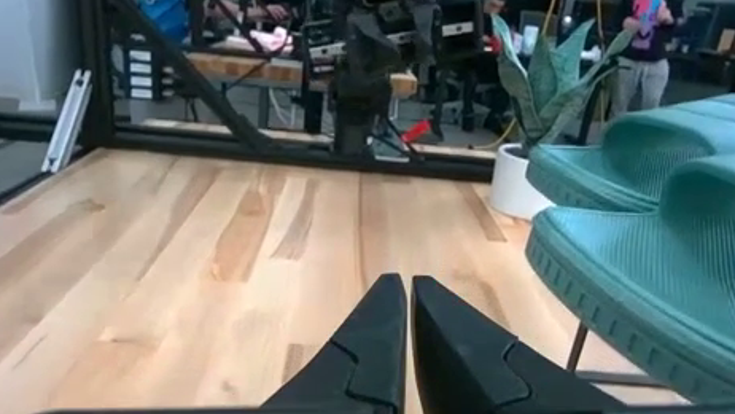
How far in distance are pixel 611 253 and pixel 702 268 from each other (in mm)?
38

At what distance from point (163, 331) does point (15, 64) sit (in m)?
4.047

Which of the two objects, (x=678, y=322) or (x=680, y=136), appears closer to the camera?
(x=678, y=322)

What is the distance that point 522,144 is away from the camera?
663mm

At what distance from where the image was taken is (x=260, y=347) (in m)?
0.369

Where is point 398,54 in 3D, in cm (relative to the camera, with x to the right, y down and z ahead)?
(2.9, -14.3, 49.0)

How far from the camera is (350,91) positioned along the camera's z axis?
0.710 metres

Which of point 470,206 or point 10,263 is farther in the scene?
point 470,206

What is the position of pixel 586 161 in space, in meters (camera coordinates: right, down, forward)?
(0.109, -0.023, 0.259)

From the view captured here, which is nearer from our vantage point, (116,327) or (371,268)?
(116,327)

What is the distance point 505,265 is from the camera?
528mm

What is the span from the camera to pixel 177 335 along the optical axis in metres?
0.370

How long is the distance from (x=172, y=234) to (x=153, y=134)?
32.1cm

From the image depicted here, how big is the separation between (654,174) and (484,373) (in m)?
0.216

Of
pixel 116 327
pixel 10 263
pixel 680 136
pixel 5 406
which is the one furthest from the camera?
pixel 10 263

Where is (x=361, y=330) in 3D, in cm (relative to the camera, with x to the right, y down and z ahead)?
(-0.1, 1.9, 7.8)

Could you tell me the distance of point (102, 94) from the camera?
2.328 ft

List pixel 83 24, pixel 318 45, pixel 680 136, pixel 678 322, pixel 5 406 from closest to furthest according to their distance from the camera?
pixel 678 322 → pixel 680 136 → pixel 5 406 → pixel 318 45 → pixel 83 24

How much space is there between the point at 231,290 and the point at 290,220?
15.8 centimetres

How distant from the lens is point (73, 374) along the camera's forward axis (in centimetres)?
32.3

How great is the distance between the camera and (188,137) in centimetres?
78.3

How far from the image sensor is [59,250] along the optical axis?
461 millimetres

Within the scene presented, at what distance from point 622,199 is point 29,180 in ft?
2.086
